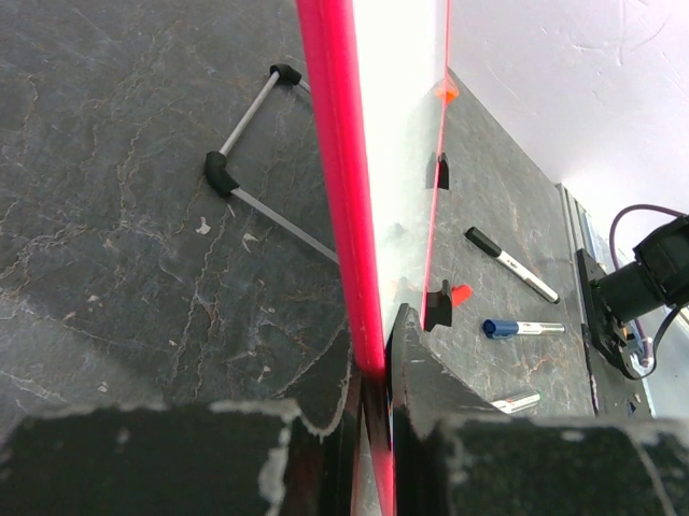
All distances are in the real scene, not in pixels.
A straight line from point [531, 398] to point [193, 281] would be 0.26 meters long.
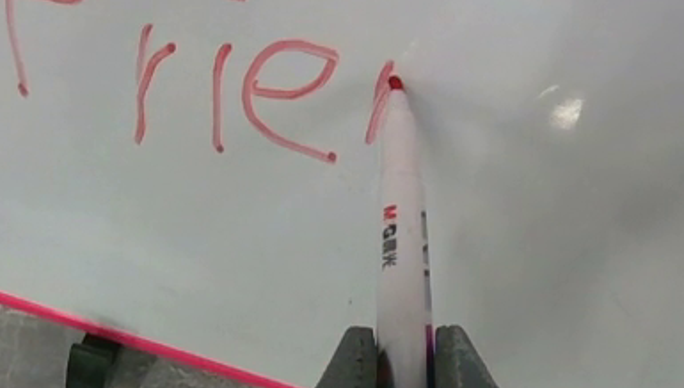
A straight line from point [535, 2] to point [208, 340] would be 0.16 meters long.
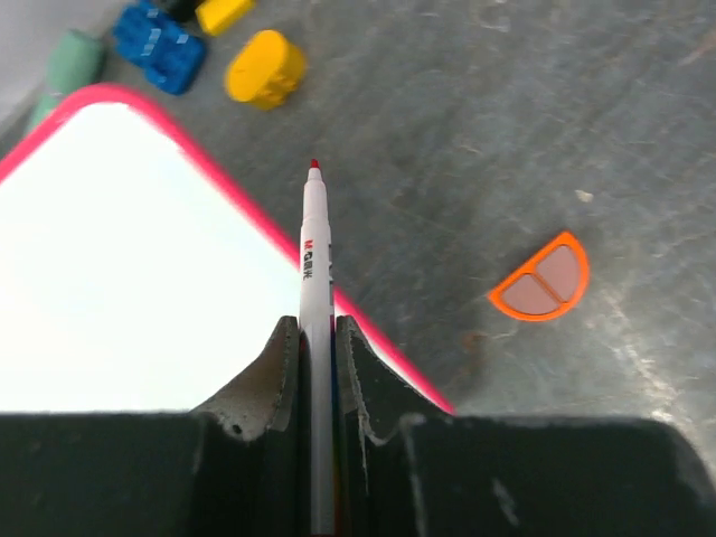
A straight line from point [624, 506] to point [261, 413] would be 0.05 meters long.
